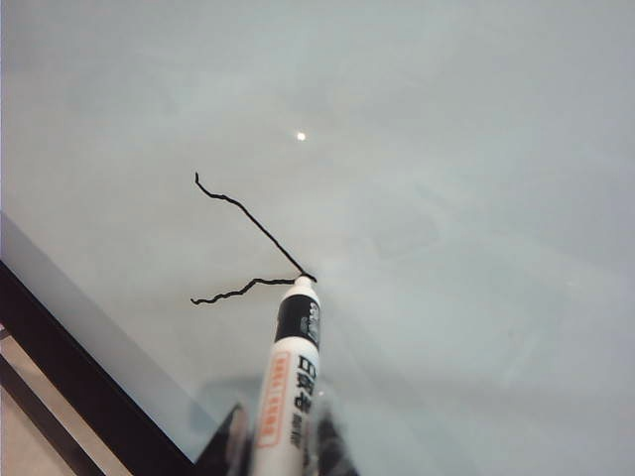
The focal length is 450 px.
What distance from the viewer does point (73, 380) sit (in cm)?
40.5

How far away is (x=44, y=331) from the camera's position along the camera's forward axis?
43.2 centimetres

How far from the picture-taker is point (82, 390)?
1.311 feet

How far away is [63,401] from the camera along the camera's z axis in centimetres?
39.3

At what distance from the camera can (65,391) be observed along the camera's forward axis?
0.396 meters

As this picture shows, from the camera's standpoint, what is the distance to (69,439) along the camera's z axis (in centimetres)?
37.9
